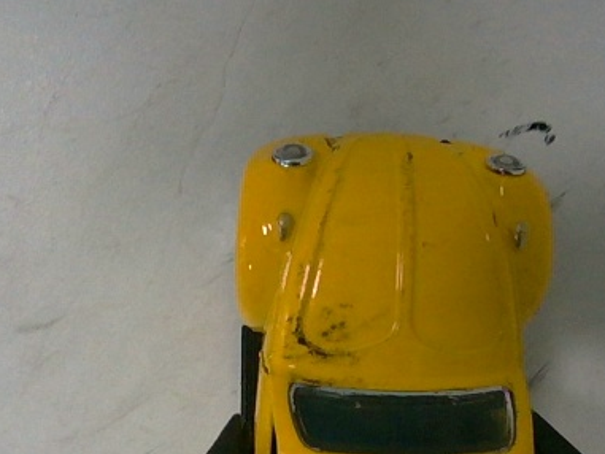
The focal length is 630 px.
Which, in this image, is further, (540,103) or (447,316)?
(540,103)

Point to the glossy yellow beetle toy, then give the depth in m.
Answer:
(394, 375), 0.078 m

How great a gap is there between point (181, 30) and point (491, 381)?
0.073m

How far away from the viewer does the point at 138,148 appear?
0.107 m

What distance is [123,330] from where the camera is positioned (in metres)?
0.108

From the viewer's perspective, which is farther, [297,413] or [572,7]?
[572,7]

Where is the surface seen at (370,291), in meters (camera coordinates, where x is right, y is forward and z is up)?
(0.009, 0.079, -0.008)

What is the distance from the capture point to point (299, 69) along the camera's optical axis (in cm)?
10.8

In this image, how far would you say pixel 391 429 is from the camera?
0.075 metres

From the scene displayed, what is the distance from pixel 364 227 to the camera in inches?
3.19

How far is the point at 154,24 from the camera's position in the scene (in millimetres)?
106

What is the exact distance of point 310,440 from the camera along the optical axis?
7.4cm

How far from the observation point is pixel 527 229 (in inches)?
3.41

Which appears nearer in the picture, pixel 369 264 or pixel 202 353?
pixel 369 264

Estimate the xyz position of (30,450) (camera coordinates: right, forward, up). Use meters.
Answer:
(-0.049, 0.109, -0.040)

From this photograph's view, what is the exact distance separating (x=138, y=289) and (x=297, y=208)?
0.039 metres

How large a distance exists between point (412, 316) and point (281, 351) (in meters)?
0.017
